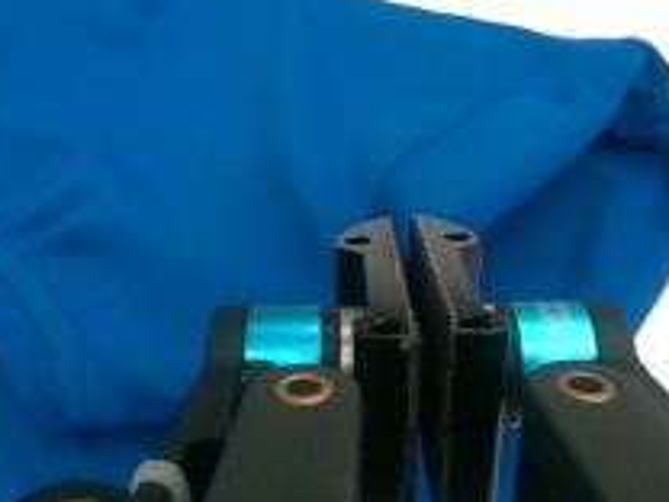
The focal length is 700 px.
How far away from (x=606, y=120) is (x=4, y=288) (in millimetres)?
174

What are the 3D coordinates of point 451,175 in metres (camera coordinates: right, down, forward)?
(0.031, -0.020, 0.187)

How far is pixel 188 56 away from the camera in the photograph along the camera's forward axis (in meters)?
0.247

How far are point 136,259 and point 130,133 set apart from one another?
5.2 centimetres

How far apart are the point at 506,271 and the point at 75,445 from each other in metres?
0.119

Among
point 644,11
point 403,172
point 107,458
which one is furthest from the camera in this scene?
point 644,11

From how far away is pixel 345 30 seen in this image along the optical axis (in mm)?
238

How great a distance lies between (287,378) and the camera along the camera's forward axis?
2.94 inches

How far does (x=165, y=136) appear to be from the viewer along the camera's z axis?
22.6cm

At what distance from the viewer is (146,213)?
206 millimetres

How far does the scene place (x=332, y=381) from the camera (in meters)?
0.074

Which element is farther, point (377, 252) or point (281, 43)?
point (281, 43)

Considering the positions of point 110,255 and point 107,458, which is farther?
point 110,255

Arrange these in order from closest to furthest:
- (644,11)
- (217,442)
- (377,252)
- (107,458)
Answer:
(217,442) < (377,252) < (107,458) < (644,11)

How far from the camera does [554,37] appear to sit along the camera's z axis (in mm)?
215

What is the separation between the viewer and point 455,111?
0.206 meters

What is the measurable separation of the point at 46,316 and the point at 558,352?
0.145 metres

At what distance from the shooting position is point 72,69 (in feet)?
0.823

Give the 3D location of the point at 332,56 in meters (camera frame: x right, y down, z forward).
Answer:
(-0.001, -0.063, 0.232)

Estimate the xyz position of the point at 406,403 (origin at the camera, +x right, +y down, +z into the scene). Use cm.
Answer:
(0.9, 1.9, 8.6)

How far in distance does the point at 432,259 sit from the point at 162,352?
99mm

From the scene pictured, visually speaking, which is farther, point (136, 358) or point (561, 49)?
point (561, 49)

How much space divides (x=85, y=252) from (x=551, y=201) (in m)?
0.133
